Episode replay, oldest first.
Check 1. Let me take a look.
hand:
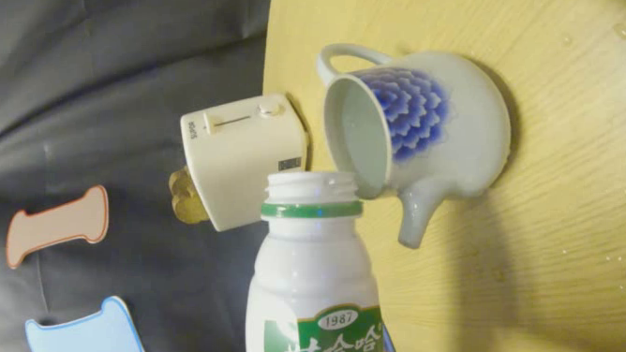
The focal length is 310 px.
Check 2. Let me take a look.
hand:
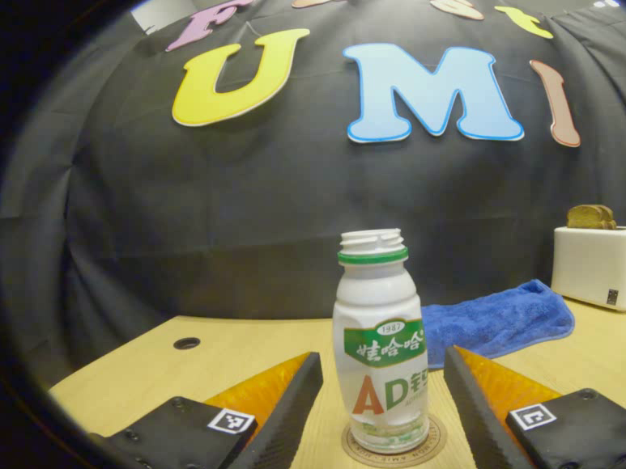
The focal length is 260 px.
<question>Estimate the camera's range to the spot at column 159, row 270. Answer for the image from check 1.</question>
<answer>About 48.5 cm</answer>
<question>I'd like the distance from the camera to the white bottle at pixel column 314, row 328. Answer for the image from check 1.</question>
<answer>About 8.1 cm</answer>
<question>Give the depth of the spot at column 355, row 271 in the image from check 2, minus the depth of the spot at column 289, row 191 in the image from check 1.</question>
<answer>3.0 cm</answer>
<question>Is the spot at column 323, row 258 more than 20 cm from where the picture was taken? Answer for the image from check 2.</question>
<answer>Yes</answer>
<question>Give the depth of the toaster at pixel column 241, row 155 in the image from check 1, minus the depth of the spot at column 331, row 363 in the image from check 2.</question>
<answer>5.6 cm</answer>
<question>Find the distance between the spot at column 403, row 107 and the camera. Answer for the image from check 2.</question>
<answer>About 42.6 cm</answer>
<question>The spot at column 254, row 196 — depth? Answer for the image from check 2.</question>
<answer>About 49.0 cm</answer>
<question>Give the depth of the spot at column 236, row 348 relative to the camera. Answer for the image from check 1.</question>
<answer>About 42.0 cm</answer>
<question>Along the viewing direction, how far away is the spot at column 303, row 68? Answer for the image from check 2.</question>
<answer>About 45.7 cm</answer>
